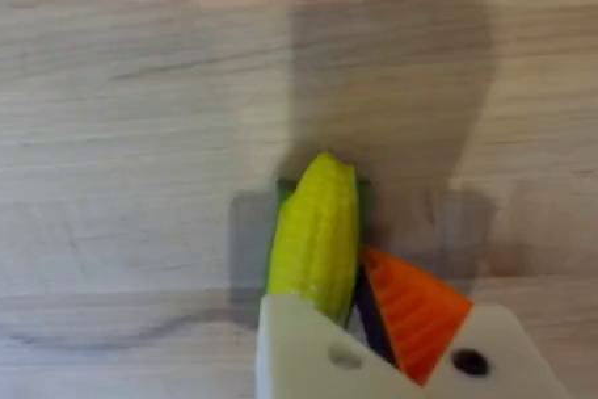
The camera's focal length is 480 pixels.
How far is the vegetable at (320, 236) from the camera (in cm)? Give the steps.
True span ~ 3.1 cm
Endpoints: (275, 229), (358, 242)
Span in pixels = sqrt((358 - 275)**2 + (242 - 229)**2) = 84 px
Depth = focal length * true span / span in pixels = 480 * 3.1 / 84 = 17.7 cm
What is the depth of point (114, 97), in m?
0.172
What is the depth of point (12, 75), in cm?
16.9
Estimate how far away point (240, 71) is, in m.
0.167
